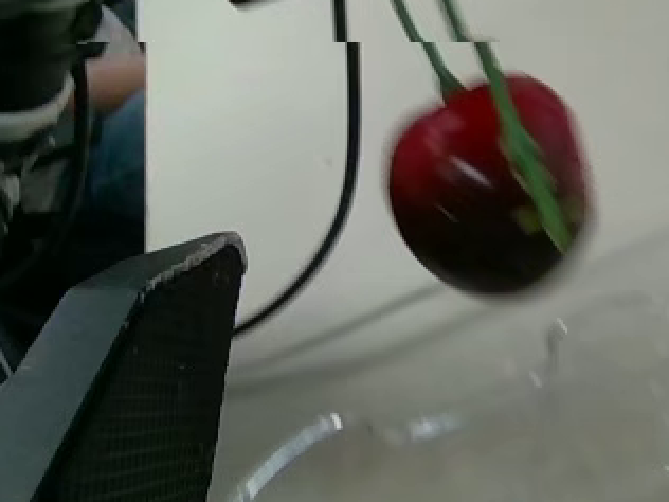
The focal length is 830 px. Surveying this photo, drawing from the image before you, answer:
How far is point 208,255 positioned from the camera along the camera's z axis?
0.310ft

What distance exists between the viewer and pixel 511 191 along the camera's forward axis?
9.7 centimetres

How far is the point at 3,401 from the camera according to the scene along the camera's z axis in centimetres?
6.8

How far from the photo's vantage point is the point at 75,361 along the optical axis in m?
0.070

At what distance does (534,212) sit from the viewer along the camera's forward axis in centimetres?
9.8

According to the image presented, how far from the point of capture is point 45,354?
0.235 feet

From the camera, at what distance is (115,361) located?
70 mm

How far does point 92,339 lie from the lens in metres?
0.072

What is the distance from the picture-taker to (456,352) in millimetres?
321
